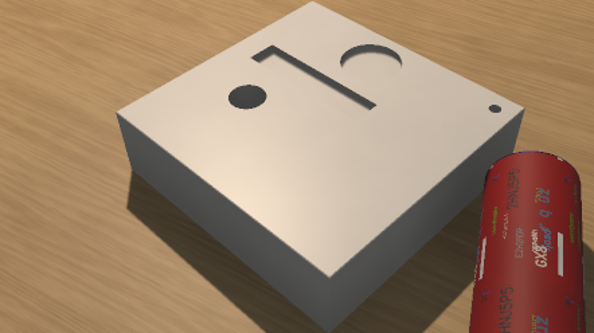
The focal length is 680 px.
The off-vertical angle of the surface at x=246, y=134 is 90 degrees.
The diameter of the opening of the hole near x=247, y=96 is 0.024 metres.
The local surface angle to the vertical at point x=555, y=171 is 73 degrees.
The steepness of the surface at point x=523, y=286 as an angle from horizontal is 15 degrees.
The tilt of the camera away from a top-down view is 45 degrees.
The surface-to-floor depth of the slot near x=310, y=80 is 0.006 metres.
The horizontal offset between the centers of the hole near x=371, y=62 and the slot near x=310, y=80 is 0.043 metres.
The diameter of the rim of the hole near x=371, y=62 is 0.040 metres.
